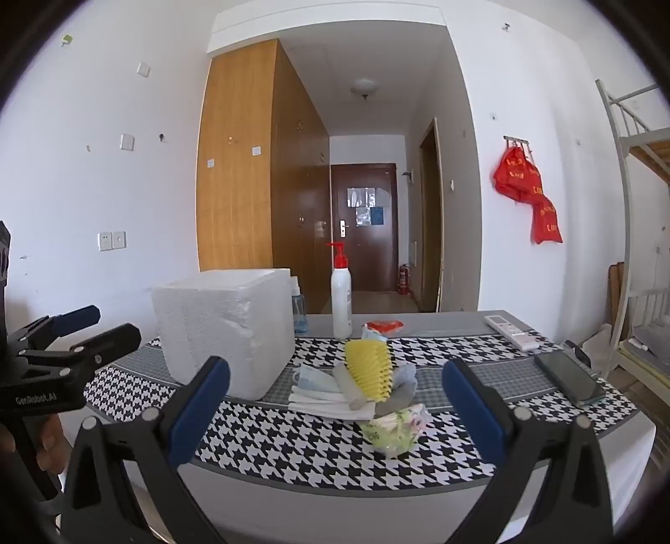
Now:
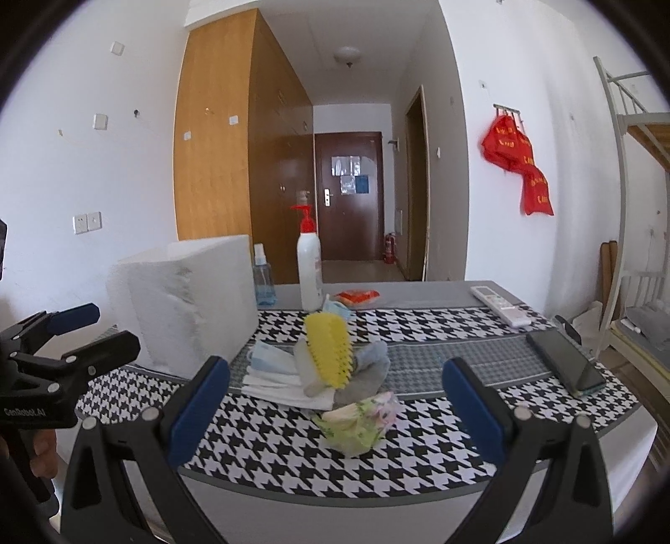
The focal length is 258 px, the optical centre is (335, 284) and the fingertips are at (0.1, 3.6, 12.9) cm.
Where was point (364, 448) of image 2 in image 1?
[403, 449]
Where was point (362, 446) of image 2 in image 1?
[402, 447]
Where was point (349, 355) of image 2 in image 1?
[390, 374]
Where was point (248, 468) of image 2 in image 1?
[302, 471]
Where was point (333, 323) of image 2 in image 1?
[378, 348]
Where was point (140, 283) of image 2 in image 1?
[195, 308]
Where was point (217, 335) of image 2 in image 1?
[267, 358]
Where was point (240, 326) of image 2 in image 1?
[283, 351]
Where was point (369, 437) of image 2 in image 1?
[406, 440]
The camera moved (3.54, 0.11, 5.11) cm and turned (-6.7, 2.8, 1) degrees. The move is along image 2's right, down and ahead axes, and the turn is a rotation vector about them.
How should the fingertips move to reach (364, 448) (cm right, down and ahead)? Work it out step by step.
In image 1: (403, 449)
Lens distortion: too large to triangulate
Estimated depth ≈ 17.6 cm
Right of the camera ≈ 2.3 cm
Down from the camera ≈ 13.2 cm
From the fingertips = (right, down, depth) - fingertips = (2.3, 13.2, 17.6) - (0.1, 3.6, 12.9) = (2.2, 9.6, 4.7) cm
Would the fingertips close on that exact spot? no
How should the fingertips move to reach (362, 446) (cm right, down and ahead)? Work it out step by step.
In image 1: (402, 447)
Lens distortion: too large to triangulate
Estimated depth ≈ 17.5 cm
Right of the camera ≈ 2.1 cm
Down from the camera ≈ 12.9 cm
From the fingertips = (right, down, depth) - fingertips = (2.1, 12.9, 17.5) - (0.1, 3.6, 12.9) = (2.0, 9.3, 4.6) cm
Would the fingertips close on that exact spot? no
